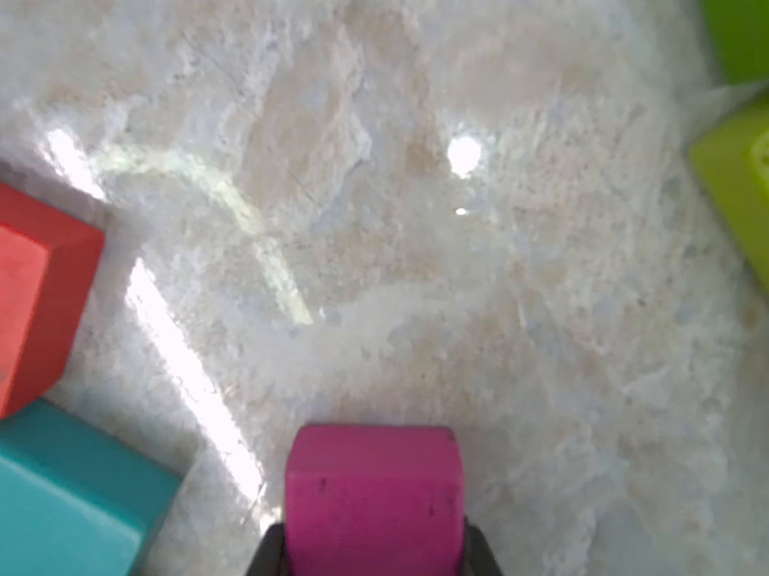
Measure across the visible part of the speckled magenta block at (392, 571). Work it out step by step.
True size ≈ 2.7 cm
Opposite edges: (290, 571), (457, 571)
Apparent size = 457 − 290 = 167 px
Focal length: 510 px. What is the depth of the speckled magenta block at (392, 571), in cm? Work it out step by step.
Distance = focal length × true size / apparent size = 510 × 2.7 / 167 = 8.2 cm
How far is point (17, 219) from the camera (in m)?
0.08
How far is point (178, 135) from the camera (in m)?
0.09
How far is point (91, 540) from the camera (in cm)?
8.6
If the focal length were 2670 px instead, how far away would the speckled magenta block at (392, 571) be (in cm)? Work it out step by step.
Distance = focal length × true size / apparent size = 2670 × 2.7 / 167 = 43.2 cm
